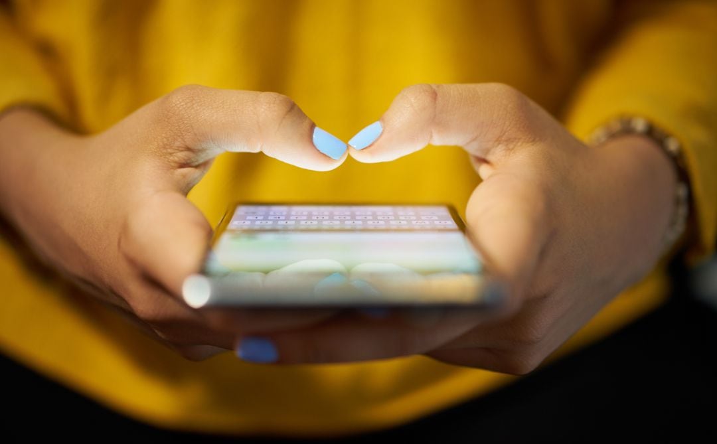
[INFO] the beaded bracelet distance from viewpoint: 9.4 inches
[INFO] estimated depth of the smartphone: 6.7 inches
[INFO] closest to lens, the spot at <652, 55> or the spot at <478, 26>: the spot at <478, 26>
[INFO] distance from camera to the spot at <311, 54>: 8.3 inches
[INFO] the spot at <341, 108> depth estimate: 8.3 inches
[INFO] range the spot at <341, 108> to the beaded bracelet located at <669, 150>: 4.6 inches
